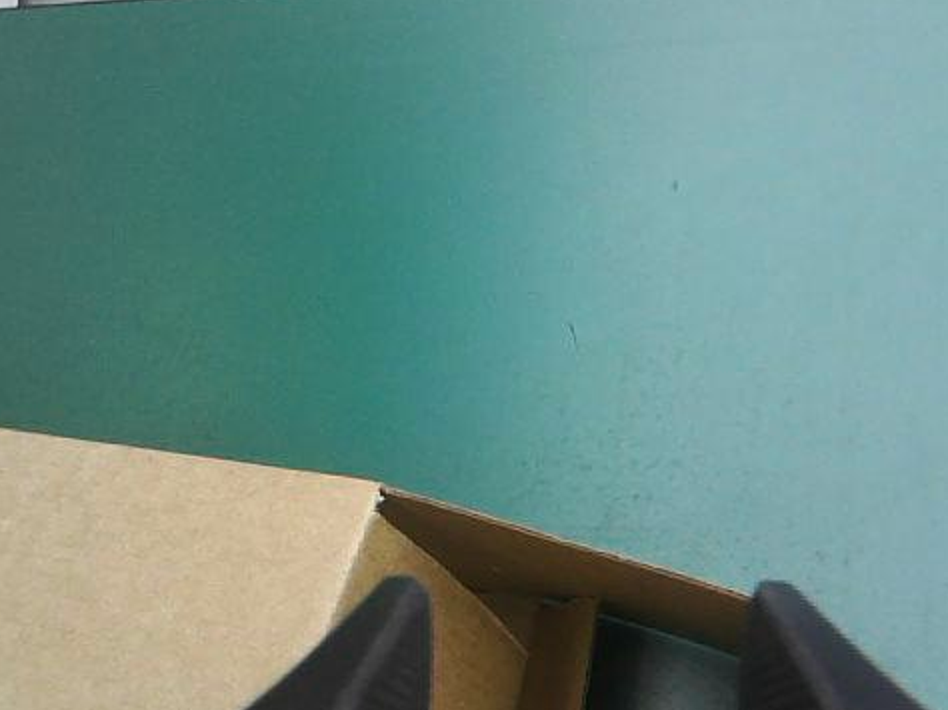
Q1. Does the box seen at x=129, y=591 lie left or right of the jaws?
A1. Left for the box seen at x=129, y=591.

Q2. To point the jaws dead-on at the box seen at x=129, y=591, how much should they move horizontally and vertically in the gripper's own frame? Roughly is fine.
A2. Move the gripper 11 centimetres left and 5 centimetres down.

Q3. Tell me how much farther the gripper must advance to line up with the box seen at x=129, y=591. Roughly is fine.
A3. Still 10 centimetres.

